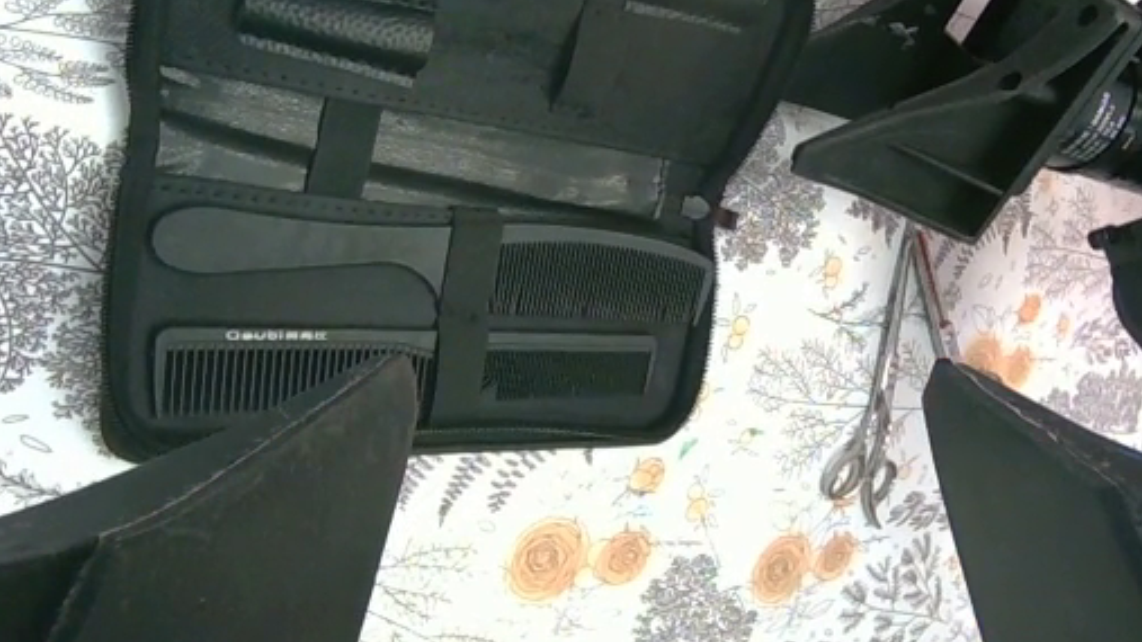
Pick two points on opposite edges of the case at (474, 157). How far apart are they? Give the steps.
True span ≈ 21.6 cm
Edges: (129, 78), (722, 215)
Span in the image = sqrt((722 - 129)^2 + (215 - 78)^2) = 609 px
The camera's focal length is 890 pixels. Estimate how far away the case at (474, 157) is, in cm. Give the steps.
Depth = focal length * true span / span in the image = 890 * 21.6 / 609 = 31.6 cm
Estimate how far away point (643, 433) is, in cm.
37.8
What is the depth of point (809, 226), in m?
0.423
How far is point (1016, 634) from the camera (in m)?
0.113
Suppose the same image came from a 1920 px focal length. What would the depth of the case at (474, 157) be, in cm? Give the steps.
Depth = focal length * true span / span in the image = 1920 * 21.6 / 609 = 68.1 cm
